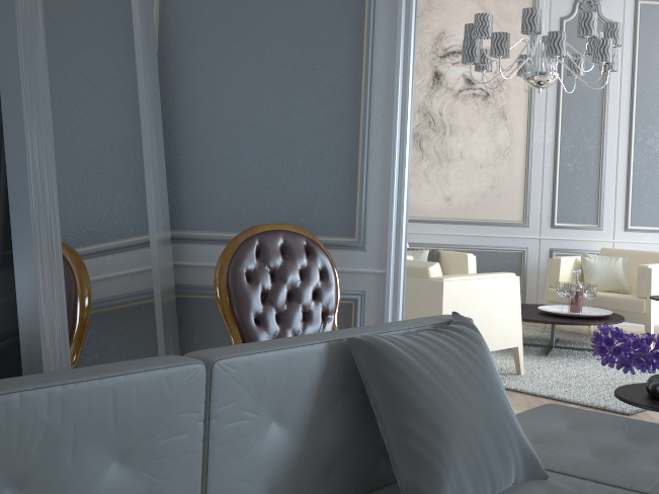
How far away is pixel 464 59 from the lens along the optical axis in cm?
548

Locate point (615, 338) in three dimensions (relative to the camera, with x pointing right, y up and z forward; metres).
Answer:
(0.78, -0.25, 2.41)

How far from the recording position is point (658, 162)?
688cm

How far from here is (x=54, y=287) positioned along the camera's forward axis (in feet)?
6.34

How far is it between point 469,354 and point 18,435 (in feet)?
2.97

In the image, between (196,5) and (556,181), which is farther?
(556,181)

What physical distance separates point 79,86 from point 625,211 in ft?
18.1

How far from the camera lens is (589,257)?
6.45m

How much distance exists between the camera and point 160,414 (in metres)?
1.37

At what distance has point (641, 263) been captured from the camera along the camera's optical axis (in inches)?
251

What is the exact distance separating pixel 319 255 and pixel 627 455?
138 centimetres

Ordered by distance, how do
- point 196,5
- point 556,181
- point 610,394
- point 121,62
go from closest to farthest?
point 121,62, point 196,5, point 610,394, point 556,181

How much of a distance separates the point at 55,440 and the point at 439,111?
5.91m

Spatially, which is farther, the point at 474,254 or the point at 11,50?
the point at 474,254

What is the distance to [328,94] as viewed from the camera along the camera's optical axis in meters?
3.27

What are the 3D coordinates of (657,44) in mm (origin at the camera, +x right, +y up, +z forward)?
(2579, 1595, 6826)

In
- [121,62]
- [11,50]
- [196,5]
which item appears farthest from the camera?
[196,5]

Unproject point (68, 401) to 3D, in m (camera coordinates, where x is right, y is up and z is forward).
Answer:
(-0.35, -0.21, 1.25)

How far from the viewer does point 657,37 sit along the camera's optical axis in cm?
682

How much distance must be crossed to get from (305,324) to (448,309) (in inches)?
57.1

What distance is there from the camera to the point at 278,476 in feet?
5.20

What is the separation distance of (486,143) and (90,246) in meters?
5.03

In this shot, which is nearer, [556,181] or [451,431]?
[451,431]
